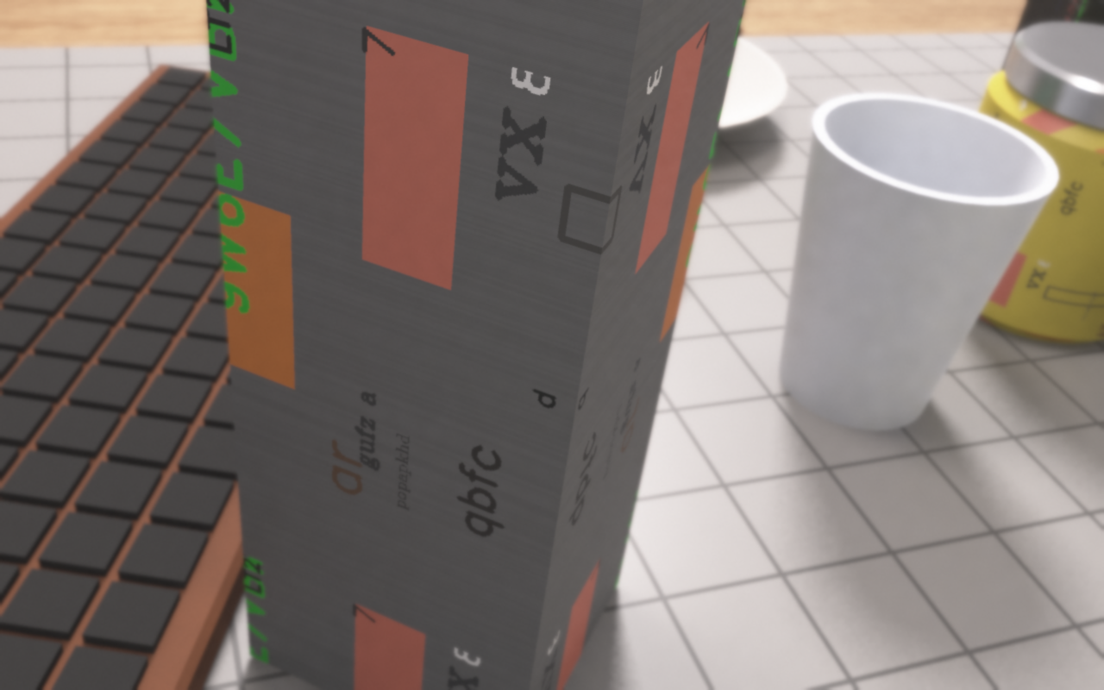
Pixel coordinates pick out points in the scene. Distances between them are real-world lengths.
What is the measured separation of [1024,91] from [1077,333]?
92 mm

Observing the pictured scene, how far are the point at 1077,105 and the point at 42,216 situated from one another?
1.158 feet

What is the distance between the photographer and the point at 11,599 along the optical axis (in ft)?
0.824

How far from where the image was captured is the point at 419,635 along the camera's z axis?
23.4 cm

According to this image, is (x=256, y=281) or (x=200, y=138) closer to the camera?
(x=256, y=281)

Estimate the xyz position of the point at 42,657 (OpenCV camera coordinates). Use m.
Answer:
(-0.110, 0.067, 0.240)

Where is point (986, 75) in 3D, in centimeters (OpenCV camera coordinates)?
(25.5, -15.8, 65.3)

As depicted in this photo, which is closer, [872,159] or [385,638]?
[385,638]

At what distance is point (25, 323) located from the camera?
1.090 feet

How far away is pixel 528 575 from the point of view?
0.692 ft

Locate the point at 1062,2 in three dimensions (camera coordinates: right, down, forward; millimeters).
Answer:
(216, -145, 472)

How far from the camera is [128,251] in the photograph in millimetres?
370

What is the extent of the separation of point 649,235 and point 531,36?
5.1cm

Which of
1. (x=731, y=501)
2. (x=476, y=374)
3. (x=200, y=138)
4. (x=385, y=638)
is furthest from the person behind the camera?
(x=200, y=138)

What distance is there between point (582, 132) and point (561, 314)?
0.031 meters

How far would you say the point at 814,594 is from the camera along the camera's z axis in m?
0.304

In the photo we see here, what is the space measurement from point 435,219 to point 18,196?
30.8 cm

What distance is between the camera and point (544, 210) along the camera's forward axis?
16.8cm

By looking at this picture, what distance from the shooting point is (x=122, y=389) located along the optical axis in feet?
1.028

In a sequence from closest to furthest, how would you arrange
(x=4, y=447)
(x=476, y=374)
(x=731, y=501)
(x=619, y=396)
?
(x=476, y=374)
(x=619, y=396)
(x=4, y=447)
(x=731, y=501)

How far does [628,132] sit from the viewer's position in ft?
0.522
